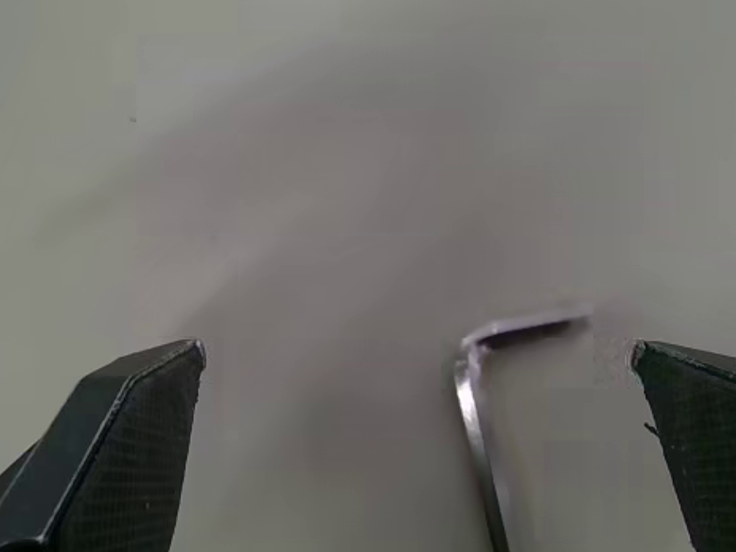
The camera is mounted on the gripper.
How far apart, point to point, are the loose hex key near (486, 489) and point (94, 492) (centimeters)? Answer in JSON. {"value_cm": 7.5}
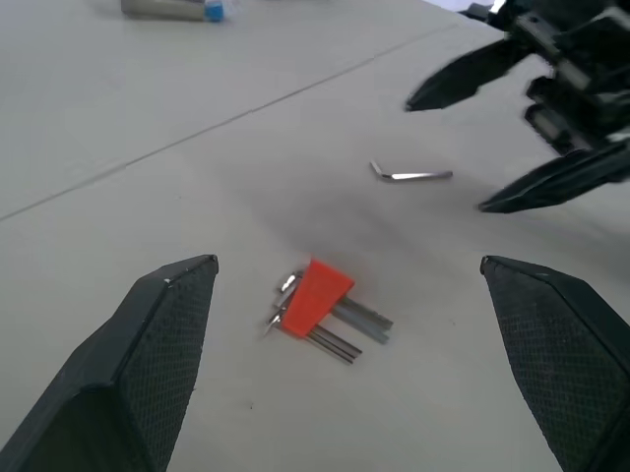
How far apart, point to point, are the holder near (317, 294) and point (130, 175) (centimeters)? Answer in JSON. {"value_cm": 16.8}
